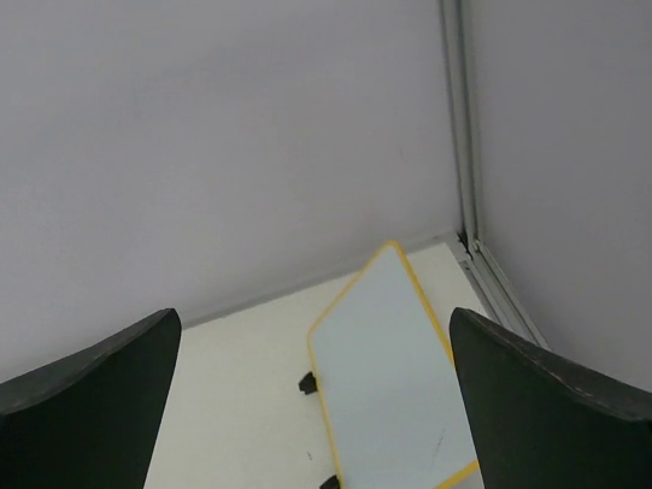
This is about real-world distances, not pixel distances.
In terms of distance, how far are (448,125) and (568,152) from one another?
0.815ft

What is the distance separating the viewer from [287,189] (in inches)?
27.67

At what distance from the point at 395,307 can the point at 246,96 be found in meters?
0.325

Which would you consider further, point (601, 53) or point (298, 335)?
point (298, 335)

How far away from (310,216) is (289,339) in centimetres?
19.6

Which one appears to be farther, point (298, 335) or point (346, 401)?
point (298, 335)

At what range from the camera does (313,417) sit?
0.630 metres

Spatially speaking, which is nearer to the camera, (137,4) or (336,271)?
(137,4)

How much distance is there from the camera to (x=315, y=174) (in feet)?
2.282

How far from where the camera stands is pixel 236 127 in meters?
0.628

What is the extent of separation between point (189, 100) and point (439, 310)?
458mm

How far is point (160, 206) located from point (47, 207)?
0.502ft

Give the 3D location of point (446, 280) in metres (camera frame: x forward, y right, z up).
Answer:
(0.753, 0.192, -0.057)

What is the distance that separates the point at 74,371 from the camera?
0.092 m

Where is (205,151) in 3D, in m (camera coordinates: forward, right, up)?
(0.642, -0.164, 0.126)

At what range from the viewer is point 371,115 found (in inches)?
25.78

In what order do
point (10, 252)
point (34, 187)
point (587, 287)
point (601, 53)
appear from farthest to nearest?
point (10, 252)
point (34, 187)
point (587, 287)
point (601, 53)

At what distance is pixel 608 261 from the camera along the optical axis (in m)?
0.453

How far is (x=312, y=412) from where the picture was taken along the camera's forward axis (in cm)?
63.6

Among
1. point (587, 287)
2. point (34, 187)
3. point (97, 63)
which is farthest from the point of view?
point (34, 187)

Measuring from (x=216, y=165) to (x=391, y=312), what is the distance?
1.028 feet

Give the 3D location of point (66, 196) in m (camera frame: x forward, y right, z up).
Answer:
(0.644, -0.359, 0.066)

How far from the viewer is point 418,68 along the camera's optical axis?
0.624 m
